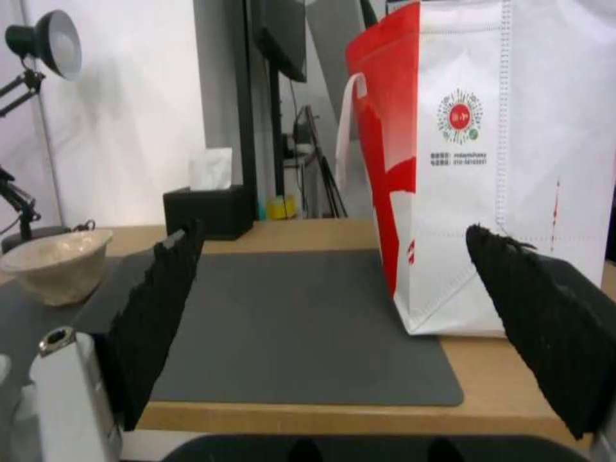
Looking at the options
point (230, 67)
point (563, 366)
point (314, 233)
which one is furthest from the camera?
point (230, 67)

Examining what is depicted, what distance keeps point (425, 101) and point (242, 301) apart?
13.73 inches

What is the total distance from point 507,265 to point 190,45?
1008mm

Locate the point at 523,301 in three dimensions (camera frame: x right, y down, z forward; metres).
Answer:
(0.067, 0.017, 0.096)

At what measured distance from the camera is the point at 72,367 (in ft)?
0.217

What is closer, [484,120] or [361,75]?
[484,120]

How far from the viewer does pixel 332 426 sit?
0.311 metres

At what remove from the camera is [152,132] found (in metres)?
0.971

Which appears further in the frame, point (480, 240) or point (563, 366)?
point (480, 240)

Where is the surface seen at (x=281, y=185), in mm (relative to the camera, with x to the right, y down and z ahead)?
(-146, -176, 1630)

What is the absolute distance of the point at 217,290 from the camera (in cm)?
54.7

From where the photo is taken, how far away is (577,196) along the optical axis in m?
0.338

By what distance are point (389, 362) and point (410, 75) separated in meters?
0.253

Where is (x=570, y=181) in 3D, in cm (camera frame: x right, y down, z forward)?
(28.5, -3.9, 33.7)

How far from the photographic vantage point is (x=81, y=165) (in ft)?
3.323

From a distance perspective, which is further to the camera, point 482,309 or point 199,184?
point 199,184

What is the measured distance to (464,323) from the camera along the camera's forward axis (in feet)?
1.228

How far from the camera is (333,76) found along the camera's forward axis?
80.68 inches

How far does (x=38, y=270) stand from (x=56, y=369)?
1.701 ft

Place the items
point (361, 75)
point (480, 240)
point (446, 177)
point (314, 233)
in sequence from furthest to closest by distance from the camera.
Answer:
point (314, 233), point (361, 75), point (446, 177), point (480, 240)

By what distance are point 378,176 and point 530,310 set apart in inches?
12.94

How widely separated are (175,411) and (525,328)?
0.332 meters

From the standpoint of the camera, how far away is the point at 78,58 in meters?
0.848
